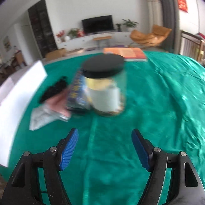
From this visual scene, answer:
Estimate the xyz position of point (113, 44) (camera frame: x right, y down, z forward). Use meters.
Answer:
(0.314, -1.664, 2.431)

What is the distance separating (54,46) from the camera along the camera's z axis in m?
2.597

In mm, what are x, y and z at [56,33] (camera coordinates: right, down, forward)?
(-1473, -2223, 2295)

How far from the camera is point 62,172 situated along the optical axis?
0.460 ft

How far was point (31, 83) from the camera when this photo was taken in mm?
322

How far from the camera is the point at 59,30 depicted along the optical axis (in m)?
2.269

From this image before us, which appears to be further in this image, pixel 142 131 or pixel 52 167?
pixel 142 131

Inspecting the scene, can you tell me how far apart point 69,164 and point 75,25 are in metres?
3.276

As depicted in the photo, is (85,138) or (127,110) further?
(127,110)

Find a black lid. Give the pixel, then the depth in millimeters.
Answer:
[103,65], 147 millimeters

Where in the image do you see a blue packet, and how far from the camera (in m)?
(77, 93), 0.196 m

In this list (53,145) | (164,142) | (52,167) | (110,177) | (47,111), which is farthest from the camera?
(47,111)

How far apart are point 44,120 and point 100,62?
0.196m

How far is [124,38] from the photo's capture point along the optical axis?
88.69 inches

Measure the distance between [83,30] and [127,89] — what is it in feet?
9.839

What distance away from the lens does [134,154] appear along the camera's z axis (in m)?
0.148

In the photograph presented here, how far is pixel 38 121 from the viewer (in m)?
0.217

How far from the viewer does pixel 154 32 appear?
63.70 inches

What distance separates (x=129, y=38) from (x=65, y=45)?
6.375 ft
